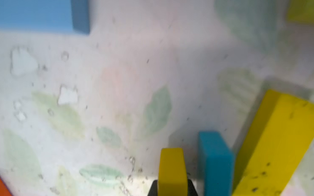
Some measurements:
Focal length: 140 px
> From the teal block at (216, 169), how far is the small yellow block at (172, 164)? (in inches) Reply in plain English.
The real-world distance between the teal block at (216, 169) and the small yellow block at (172, 164) is approximately 0.9 inches.
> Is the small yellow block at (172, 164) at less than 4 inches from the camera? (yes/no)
Yes
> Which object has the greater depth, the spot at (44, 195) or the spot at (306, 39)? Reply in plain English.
Comparing the spot at (306, 39) and the spot at (44, 195), the more distant object is the spot at (44, 195).
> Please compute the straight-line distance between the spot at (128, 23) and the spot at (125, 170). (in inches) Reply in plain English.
The actual distance between the spot at (128, 23) and the spot at (125, 170) is close to 3.9 inches.
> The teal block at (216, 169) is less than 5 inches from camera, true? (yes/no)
Yes
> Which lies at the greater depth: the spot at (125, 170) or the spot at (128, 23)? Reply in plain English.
As for the spot at (125, 170) and the spot at (128, 23), the farther away is the spot at (125, 170).
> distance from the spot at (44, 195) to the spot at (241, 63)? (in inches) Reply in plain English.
The distance separating the spot at (44, 195) and the spot at (241, 63) is roughly 7.2 inches.
